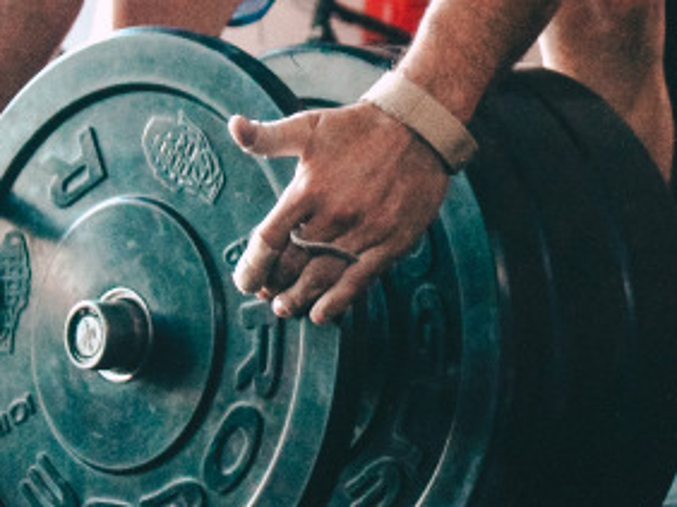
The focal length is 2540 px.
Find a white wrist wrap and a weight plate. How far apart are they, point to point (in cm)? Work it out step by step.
White wrist wrap: pixel (423, 118), depth ≈ 175.0 cm
Weight plate: pixel (133, 347), depth ≈ 181.8 cm
Gap across the image ≈ 26.2 cm
Depth gap = 181.8 - 175.0 = 6.8 cm
Distance = √(gap across the image² + depth gap²) = √(26.2² + 6.8²) = 27.1 cm
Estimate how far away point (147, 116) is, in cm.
184.3
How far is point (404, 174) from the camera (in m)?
1.739
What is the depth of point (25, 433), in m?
1.899
